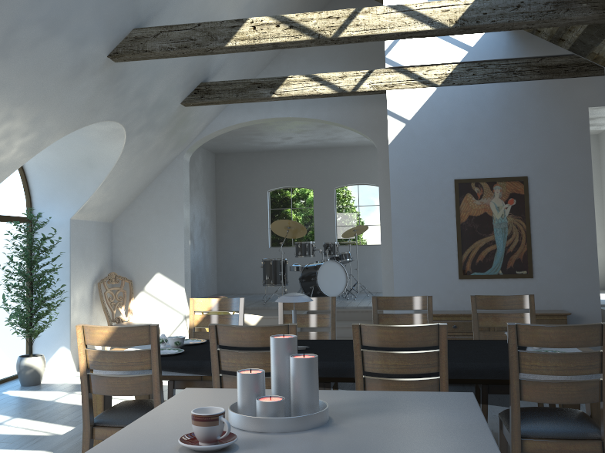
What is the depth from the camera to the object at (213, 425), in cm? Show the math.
Opposite edges: (192, 425), (229, 425)
Real size across the line of sight ≈ 9.6 cm
Apparent size = 229 − 192 = 37 px
Focal length ≈ 680 px
Depth = focal length × real size ÷ apparent size = 680 × 9.6 ÷ 37 = 176.4 cm
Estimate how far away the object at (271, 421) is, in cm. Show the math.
Opposite edges: (227, 418), (328, 416)
Real size across the line of sight ≈ 30.0 cm
Apparent size = √((328 − 227)² + (418 − 416)²) = 101 px
Depth = focal length × real size ÷ apparent size = 680 × 30.0 ÷ 101 = 202.0 cm
